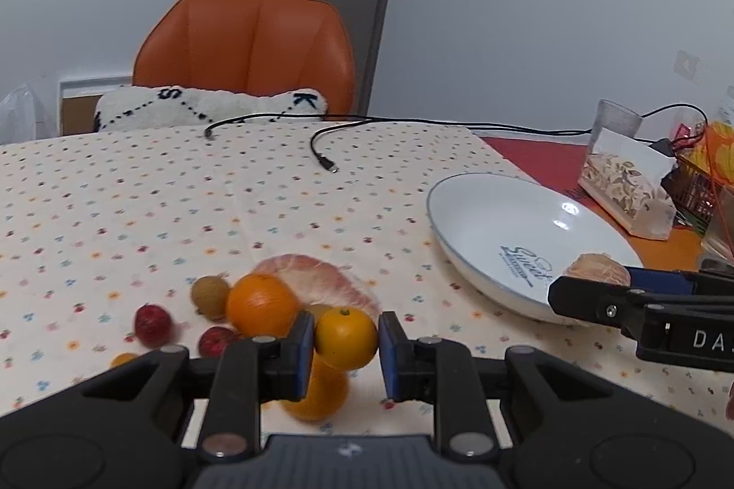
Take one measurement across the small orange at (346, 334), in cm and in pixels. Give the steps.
Real size: about 2.4 cm
Edge pixels: (346, 307), (346, 372)
Size in the image = 372 - 307 = 65 px
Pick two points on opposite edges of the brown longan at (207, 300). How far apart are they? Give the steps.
Real size: about 2.6 cm
Edge pixels: (205, 318), (212, 275)
Size in the image = sqrt((212 - 205)^2 + (318 - 275)^2) = 44 px
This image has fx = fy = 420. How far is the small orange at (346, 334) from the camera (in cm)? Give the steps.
Depth = focal length * real size / size in the image = 420 * 2.4 / 65 = 15.5 cm
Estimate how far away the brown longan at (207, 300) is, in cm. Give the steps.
Depth = focal length * real size / size in the image = 420 * 2.6 / 44 = 24.8 cm
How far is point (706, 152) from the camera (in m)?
0.578
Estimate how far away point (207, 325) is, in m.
0.240
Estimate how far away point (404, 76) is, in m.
1.640
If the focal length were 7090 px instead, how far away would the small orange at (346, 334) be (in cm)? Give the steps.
Depth = focal length * real size / size in the image = 7090 * 2.4 / 65 = 261.8 cm
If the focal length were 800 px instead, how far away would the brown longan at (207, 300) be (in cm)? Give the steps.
Depth = focal length * real size / size in the image = 800 * 2.6 / 44 = 47.3 cm
